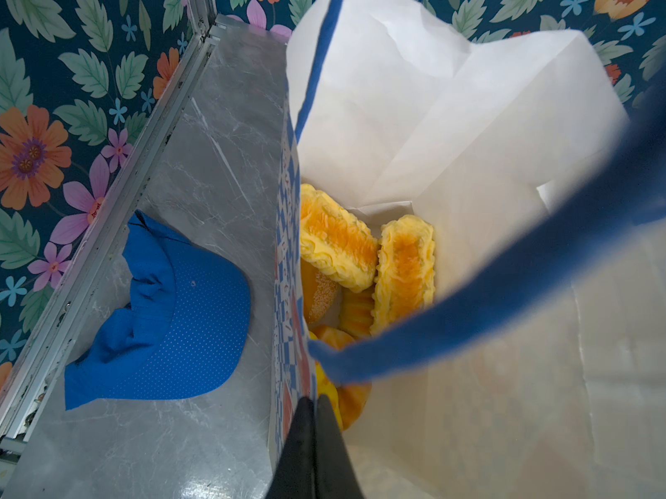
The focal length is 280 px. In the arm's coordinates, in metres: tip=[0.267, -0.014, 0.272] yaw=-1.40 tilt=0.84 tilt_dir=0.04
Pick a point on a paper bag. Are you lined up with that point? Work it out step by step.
Paper bag: pixel (458, 132)
Where the gripper would land if lowered straight down: (315, 413)
Error right in the picture ~ 0.115 m
Error up in the picture ~ 0.165 m
Picture right, in the arm's axes = (cos(yaw), sin(yaw)) = (cos(-1.40), sin(-1.40)) = (0.170, -0.985)
Picture up, in the arm's axes = (-sin(yaw), cos(yaw)) = (0.985, 0.170)
Move = error right * picture right + error up * picture up = 0.115 * (0.170, -0.985) + 0.165 * (0.985, 0.170) = (0.182, -0.085) m
Target = tip + move = (0.267, -0.014) + (0.182, -0.085) = (0.449, -0.099) m
Length of the move = sqrt(0.182**2 + (-0.085)**2) = 0.201 m
Lined up (within 0.02 m)? 0.201 >= 0.02, so no
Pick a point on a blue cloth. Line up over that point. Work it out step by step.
Blue cloth: pixel (166, 349)
Where the gripper would land if lowered straight down: (315, 413)
Error right in the picture ~ -0.127 m
Error up in the picture ~ 0.030 m
Picture right, in the arm's axes = (cos(yaw), sin(yaw)) = (cos(-1.40), sin(-1.40)) = (0.170, -0.985)
Picture up, in the arm's axes = (-sin(yaw), cos(yaw)) = (0.985, 0.170)
Move = error right * picture right + error up * picture up = -0.127 * (0.170, -0.985) + 0.030 * (0.985, 0.170) = (0.008, 0.130) m
Target = tip + move = (0.267, -0.014) + (0.008, 0.130) = (0.275, 0.116) m
Length of the move = sqrt(0.008**2 + 0.130**2) = 0.130 m
Lined up already (within 0.02 m)? 0.130 >= 0.02, so no
